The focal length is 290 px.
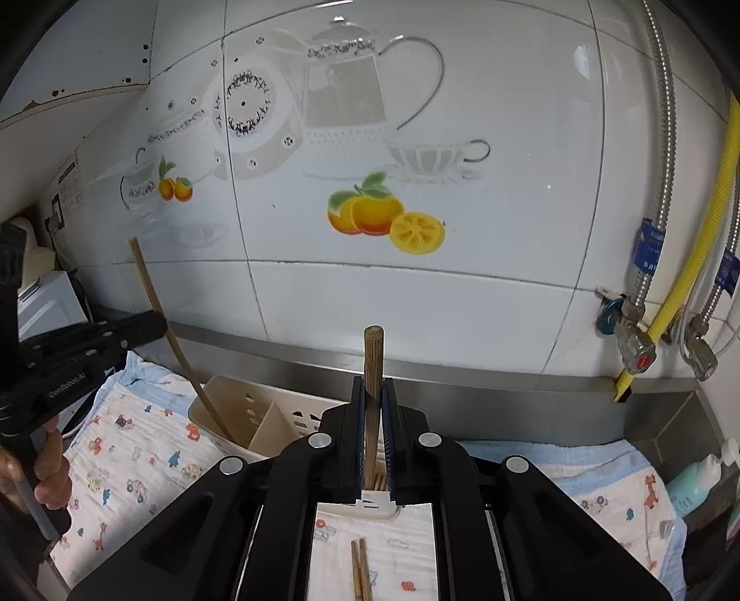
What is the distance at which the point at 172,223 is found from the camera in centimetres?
27.7

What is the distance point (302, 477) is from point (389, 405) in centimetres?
4.6

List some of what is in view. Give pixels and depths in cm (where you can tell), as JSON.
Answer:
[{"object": "teal bottle", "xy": [694, 481]}, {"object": "steel tabletop", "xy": [657, 439]}, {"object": "cartoon-print cloth", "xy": [139, 453]}, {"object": "teapot-and-orange decal", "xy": [370, 213], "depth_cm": 22.7}, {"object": "cream utensil caddy", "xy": [259, 416]}, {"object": "yellow hose", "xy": [699, 245]}]

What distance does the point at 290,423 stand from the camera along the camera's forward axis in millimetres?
262

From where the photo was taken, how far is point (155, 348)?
1.314 feet

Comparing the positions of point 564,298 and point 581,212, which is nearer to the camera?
point 581,212

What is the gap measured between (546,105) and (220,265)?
0.359 m

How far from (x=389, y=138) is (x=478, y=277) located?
0.456 ft

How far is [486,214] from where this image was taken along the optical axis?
0.668 feet

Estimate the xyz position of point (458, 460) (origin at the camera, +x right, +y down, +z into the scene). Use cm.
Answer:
(2.5, 4.1, 7.0)

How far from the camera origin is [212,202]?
252mm

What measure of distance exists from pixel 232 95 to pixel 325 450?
0.947ft

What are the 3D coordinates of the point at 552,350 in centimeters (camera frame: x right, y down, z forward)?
(19.5, 3.8, 25.6)

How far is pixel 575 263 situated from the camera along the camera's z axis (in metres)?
0.201

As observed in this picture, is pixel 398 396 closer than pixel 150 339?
No

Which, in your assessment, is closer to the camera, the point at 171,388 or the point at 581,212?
the point at 581,212

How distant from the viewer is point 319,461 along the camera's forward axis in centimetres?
7.3

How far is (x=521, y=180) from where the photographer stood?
0.180 m
